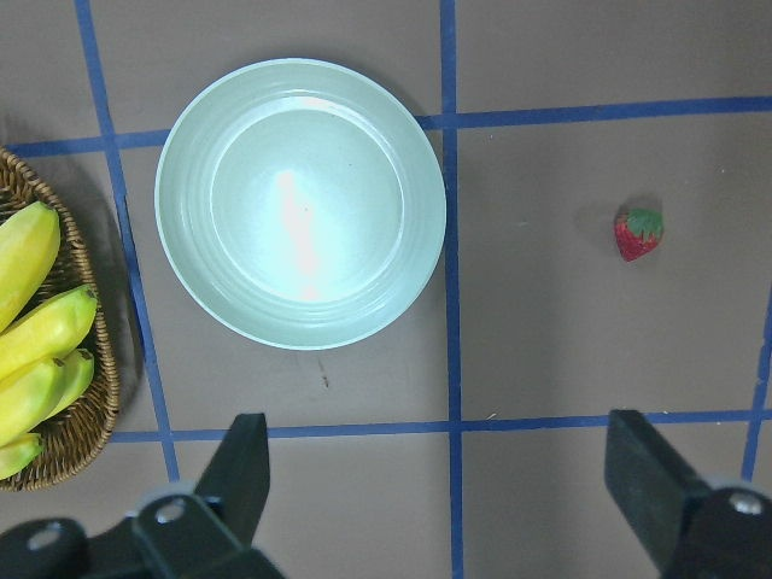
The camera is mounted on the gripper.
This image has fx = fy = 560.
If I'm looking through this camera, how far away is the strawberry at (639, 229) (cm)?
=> approx. 38 cm
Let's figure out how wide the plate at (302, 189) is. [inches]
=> approx. 8 in
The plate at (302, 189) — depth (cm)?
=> approx. 39 cm
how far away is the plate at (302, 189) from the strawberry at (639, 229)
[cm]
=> approx. 23 cm
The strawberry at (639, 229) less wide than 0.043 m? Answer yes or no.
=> yes
